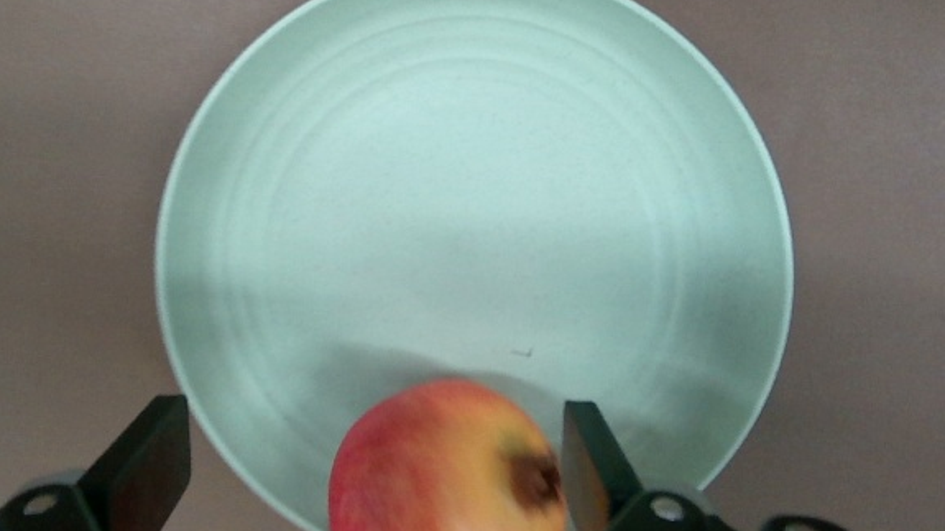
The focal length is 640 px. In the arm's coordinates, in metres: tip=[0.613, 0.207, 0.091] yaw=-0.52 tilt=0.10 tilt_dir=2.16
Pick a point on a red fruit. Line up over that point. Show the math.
Red fruit: at (442, 475)
Going straight down, the gripper lands at: (414, 317)
Error right in the picture ≈ 0.014 m
Error up in the picture ≈ -0.028 m
Picture right, in the arm's axes = (cos(yaw), sin(yaw)) = (cos(-0.52), sin(-0.52)) = (0.868, -0.497)
Picture up, in the arm's axes = (-sin(yaw), cos(yaw)) = (0.497, 0.868)
Move = error right · picture right + error up · picture up = 0.014 · (0.868, -0.497) + (-0.028) · (0.497, 0.868) = (-0.002, -0.031) m
New position = tip + move = (0.613, 0.207) + (-0.002, -0.031) = (0.611, 0.176) m
Distance to move = √((-0.002)² + (-0.031)²) = 0.031 m
Lined up before moving (within 0.02 m)? 0.031 ≥ 0.02, so no
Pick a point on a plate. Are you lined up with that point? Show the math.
Plate: at (470, 198)
Going straight down, the gripper lands at: (414, 317)
Error right in the picture ≈ 0.022 m
Error up in the picture ≈ 0.047 m
Picture right, in the arm's axes = (cos(yaw), sin(yaw)) = (cos(-0.52), sin(-0.52)) = (0.868, -0.497)
Picture up, in the arm's axes = (-sin(yaw), cos(yaw)) = (0.497, 0.868)
Move = error right · picture right + error up · picture up = 0.022 · (0.868, -0.497) + 0.047 · (0.497, 0.868) = (0.042, 0.030) m
New position = tip + move = (0.613, 0.207) + (0.042, 0.030) = (0.655, 0.237) m
Distance to move = √(0.042² + 0.030²) = 0.052 m
Lined up (within 0.02 m)? 0.052 ≥ 0.02, so no
